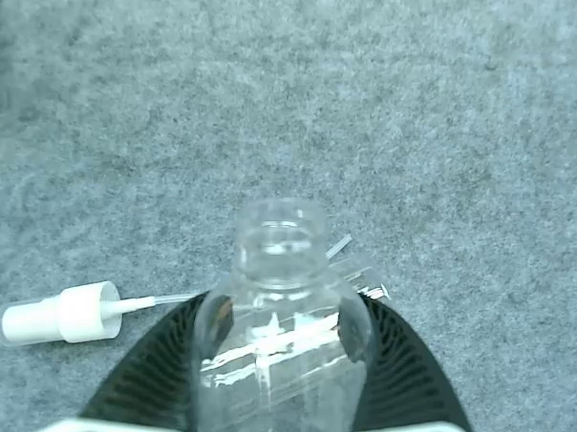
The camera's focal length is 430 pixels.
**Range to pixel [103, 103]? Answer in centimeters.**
17.4 centimeters.

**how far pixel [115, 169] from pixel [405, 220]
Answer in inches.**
5.0 inches.

